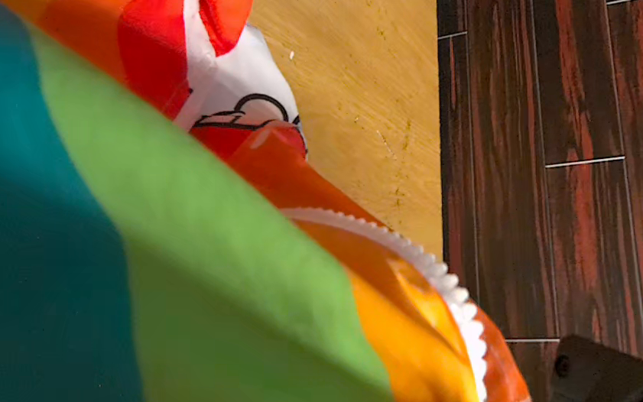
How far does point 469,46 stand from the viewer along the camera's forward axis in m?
0.782

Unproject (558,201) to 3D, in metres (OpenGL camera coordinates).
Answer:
(0.335, -0.003, -0.675)

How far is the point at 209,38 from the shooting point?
0.950 feet

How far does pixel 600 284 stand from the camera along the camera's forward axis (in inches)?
24.94

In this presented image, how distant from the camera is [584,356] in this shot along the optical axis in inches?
6.50

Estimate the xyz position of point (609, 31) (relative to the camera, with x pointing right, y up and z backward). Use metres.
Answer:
(0.421, 0.231, -0.663)

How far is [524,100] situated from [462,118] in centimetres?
10.0

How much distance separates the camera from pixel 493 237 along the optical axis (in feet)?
2.366

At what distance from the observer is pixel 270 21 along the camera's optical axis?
41.7cm

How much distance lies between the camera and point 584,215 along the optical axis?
65.3 centimetres

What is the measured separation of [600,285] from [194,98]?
1.891ft

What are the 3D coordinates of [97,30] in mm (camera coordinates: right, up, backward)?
(-88, 67, -238)

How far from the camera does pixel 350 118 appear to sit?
20.32 inches

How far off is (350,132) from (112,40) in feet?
0.962

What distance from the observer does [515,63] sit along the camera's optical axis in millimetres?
735

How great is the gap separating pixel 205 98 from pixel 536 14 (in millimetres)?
624

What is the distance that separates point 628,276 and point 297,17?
513 mm
